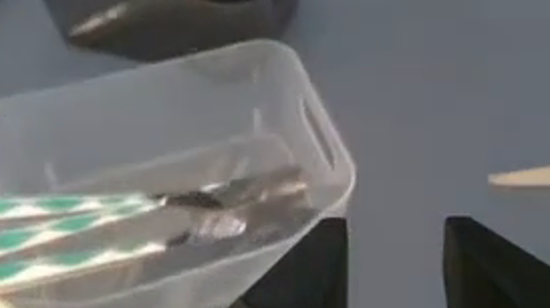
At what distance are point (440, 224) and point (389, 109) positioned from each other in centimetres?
10.6

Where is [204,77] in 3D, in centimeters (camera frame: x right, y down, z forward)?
(-4.4, -4.9, 42.4)

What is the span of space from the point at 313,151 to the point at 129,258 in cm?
15.6

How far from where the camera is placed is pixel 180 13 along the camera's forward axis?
0.47 m

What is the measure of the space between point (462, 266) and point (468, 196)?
0.36 m

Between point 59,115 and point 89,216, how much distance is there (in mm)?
77

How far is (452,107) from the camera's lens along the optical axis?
1.597 feet

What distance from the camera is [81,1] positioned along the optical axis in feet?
1.65

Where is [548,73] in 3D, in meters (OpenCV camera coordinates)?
(0.221, -0.065, 0.506)

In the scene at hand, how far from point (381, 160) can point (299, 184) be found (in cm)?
6.3

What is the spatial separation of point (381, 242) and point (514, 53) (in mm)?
218

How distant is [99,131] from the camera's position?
0.42 meters

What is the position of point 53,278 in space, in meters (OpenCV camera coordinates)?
(-0.102, 0.058, 0.314)

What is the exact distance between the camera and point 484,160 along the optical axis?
0.45 meters

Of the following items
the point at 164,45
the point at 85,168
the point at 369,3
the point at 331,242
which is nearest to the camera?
the point at 331,242

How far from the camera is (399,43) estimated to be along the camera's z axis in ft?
1.76

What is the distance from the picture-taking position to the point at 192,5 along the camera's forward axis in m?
0.46

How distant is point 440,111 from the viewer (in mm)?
484

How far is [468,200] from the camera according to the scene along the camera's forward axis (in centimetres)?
43.4

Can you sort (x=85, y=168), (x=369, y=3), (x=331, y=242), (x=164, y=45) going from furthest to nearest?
1. (x=369, y=3)
2. (x=164, y=45)
3. (x=85, y=168)
4. (x=331, y=242)

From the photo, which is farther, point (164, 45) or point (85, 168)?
point (164, 45)

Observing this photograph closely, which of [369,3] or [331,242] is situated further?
[369,3]
